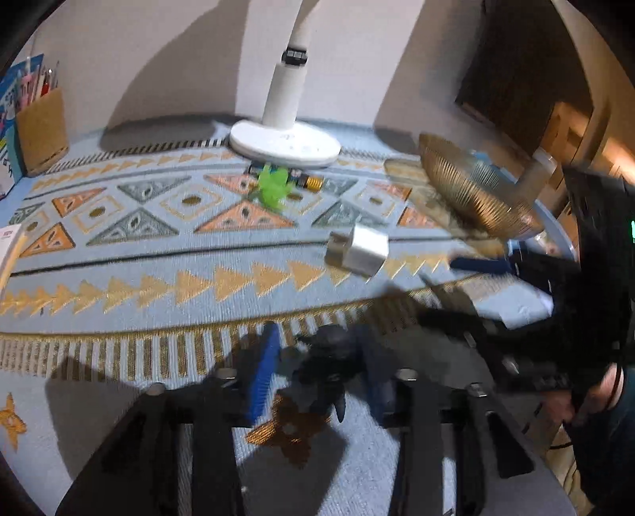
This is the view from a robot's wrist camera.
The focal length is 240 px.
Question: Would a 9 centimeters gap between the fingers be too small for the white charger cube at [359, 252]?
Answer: no

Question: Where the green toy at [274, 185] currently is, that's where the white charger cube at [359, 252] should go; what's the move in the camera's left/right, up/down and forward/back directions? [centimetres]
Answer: 6.9 centimeters left, 6.4 centimeters up and 3.9 centimeters forward

